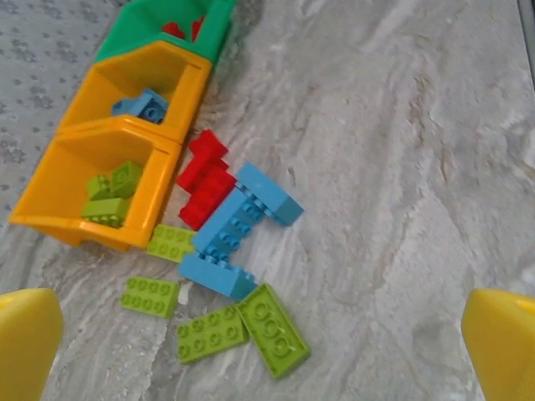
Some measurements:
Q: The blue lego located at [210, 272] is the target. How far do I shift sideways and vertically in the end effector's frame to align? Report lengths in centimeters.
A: left by 4.0cm / down by 15.4cm
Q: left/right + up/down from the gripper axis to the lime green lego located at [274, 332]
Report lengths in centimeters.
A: right by 1.1cm / down by 17.1cm
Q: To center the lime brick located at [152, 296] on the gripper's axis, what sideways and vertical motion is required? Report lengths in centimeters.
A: left by 10.1cm / down by 20.8cm
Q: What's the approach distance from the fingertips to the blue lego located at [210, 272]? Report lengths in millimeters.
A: 190mm
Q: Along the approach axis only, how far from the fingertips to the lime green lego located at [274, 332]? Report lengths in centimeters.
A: 14.5cm
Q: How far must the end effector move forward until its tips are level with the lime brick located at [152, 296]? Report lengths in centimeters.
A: 21.8cm
